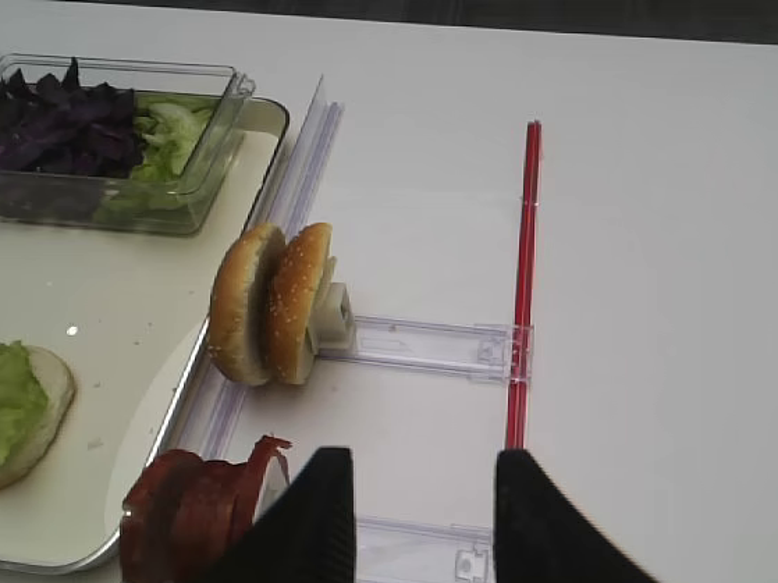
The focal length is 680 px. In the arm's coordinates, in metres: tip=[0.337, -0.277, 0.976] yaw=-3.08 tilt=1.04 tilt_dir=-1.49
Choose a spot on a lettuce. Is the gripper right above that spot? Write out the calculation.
Lettuce: at (11, 400)
Spot straight below the gripper: below the image
Offset right in the image ≈ -0.225 m
Offset up in the image ≈ 0.140 m
Image right, in the arm's axes = (cos(yaw), sin(yaw)) = (cos(-3.08), sin(-3.08)) = (-0.998, -0.062)
Image up, in the arm's axes = (-sin(yaw), cos(yaw)) = (0.062, -0.998)
Move = offset right · image right + offset up · image up = -0.225 · (-0.998, -0.062) + 0.140 · (0.062, -0.998) = (0.233, -0.126) m
New position = tip + move = (0.337, -0.277) + (0.233, -0.126) = (0.570, -0.403) m
Length of the move = √(0.233² + (-0.126)²) = 0.265 m
Lined up (within 0.02 m)? 0.265 ≥ 0.02, so no
